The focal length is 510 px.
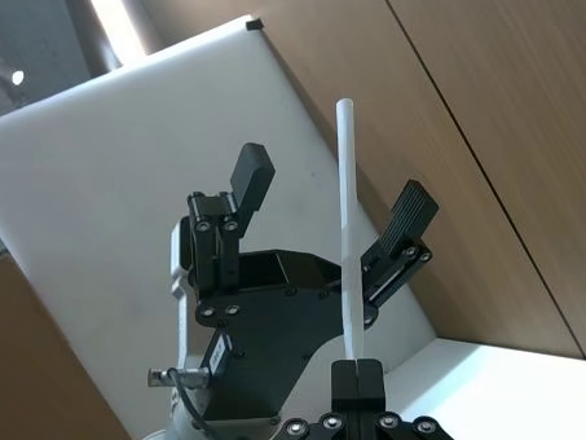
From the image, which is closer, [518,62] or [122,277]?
[518,62]

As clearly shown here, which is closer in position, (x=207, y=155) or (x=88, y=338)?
(x=88, y=338)

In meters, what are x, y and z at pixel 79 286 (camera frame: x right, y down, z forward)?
(-0.321, 0.101, 0.778)

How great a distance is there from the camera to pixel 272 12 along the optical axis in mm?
847

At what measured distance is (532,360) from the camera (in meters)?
0.67

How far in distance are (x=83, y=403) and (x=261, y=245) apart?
0.37 m

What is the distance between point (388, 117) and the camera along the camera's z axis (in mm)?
706

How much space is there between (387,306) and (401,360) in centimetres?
10.5

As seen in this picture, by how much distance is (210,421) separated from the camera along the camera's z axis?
30.6 cm

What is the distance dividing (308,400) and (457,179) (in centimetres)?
45.8

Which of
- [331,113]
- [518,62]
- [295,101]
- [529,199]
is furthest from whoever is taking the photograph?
[295,101]

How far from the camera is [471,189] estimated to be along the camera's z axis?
629 mm

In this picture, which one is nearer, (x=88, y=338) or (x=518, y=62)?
(x=518, y=62)

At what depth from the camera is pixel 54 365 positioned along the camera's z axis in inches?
30.54

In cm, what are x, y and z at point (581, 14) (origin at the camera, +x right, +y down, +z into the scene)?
(22.8, -16.3, 39.7)

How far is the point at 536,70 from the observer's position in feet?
1.51

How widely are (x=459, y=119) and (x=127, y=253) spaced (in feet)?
1.73

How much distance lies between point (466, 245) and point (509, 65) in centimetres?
28.5

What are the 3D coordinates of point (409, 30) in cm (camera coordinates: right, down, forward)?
(13.3, -21.5, 58.3)

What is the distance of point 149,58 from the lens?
854 mm

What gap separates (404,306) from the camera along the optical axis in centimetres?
91.7

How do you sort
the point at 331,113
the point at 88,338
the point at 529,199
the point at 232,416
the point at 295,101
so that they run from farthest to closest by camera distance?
the point at 295,101 > the point at 331,113 > the point at 88,338 > the point at 529,199 > the point at 232,416

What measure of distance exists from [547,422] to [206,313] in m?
0.47
